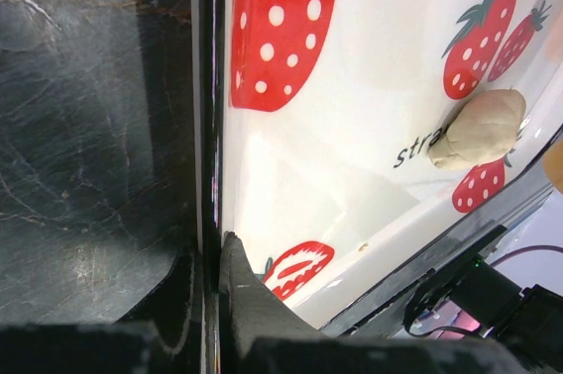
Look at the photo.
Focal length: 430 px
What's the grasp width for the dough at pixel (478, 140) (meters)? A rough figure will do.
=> Just about 0.03 meters.
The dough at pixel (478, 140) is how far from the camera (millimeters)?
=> Roughly 219 millimeters from the viewpoint.
